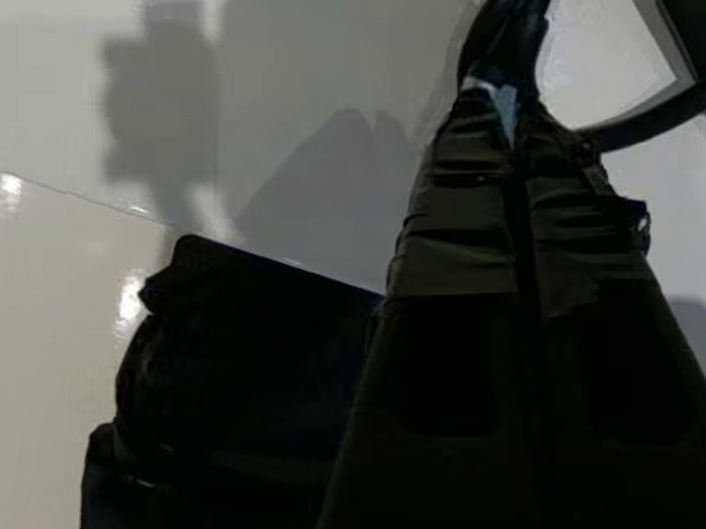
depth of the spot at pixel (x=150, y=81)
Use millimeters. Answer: 161 mm
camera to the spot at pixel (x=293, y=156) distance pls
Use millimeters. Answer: 162 mm
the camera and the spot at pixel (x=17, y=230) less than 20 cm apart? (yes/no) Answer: No
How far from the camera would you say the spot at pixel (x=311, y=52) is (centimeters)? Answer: 15.9 cm
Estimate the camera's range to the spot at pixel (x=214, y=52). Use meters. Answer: 0.160 m
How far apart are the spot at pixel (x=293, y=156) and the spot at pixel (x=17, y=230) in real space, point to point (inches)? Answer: 6.4 in
